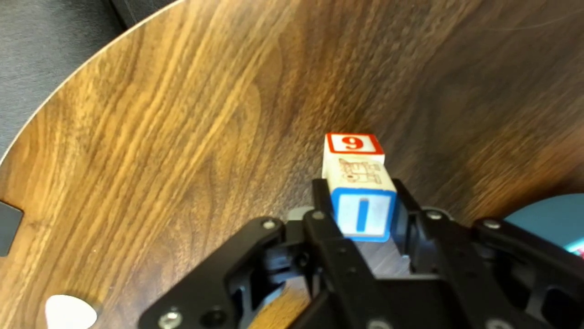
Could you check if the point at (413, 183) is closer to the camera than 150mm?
no

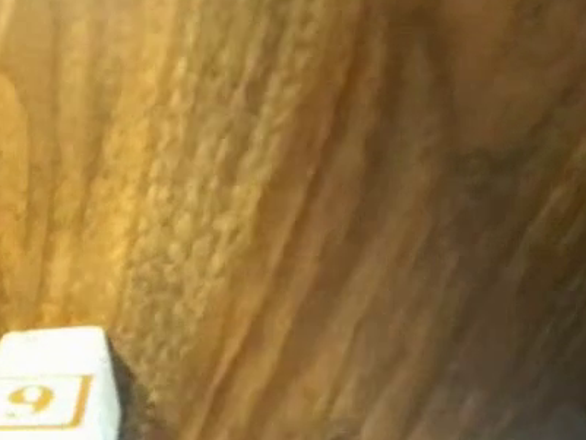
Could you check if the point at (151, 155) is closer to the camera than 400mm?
yes

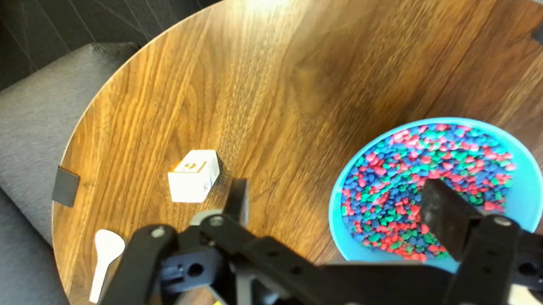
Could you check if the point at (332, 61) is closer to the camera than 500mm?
yes

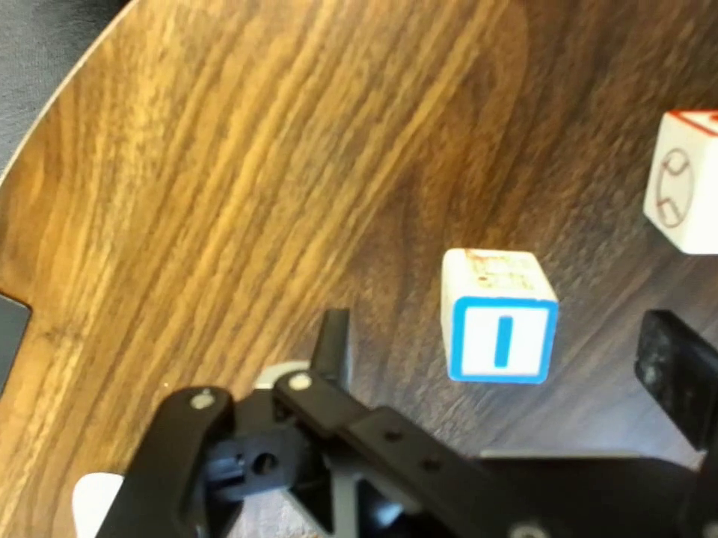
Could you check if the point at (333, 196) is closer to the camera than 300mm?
yes

